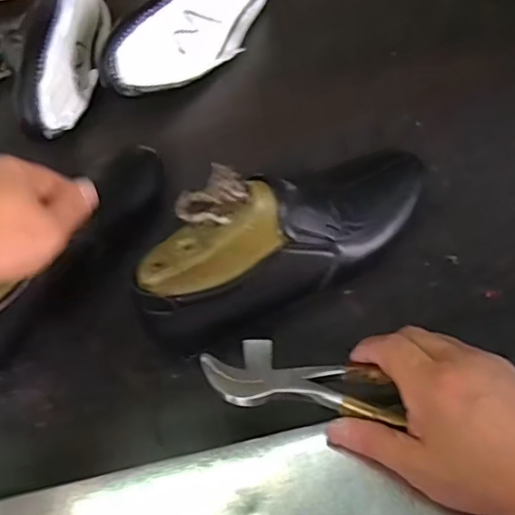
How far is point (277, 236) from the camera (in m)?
0.401
